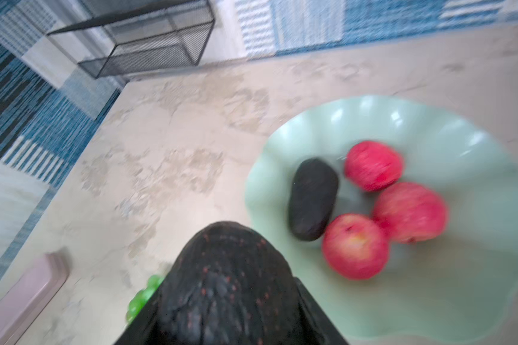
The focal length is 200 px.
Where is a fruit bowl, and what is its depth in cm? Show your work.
Position in the image: (441, 293)
Edge pixels: (379, 335), (389, 97)
Size in the image = sqrt((389 - 379)**2 + (335 - 97)**2) = 238 px
True size ~ 21.6 cm
Distance from the camera = focal length * true size / size in the image = 200 * 21.6 / 238 = 18.2 cm
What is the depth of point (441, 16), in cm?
32.4
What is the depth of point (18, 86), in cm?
46.4
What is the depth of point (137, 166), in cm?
42.3
